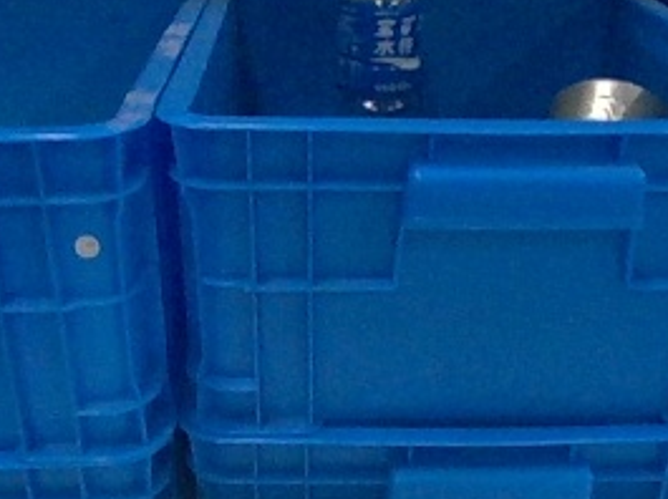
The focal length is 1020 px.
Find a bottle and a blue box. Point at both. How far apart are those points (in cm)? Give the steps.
Bottle: pixel (381, 16), depth ≈ 70.9 cm
Blue box: pixel (475, 260), depth ≈ 46.5 cm
Offset in the image plane ≈ 20.6 cm
Depth offset = 70.9 - 46.5 = 24.4 cm
Distance = √(offset in the image plane² + depth offset²) = √(20.6² + 24.4²) = 31.9 cm
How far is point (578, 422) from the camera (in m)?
0.52
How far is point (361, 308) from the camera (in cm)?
47.7
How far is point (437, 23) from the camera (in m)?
0.80
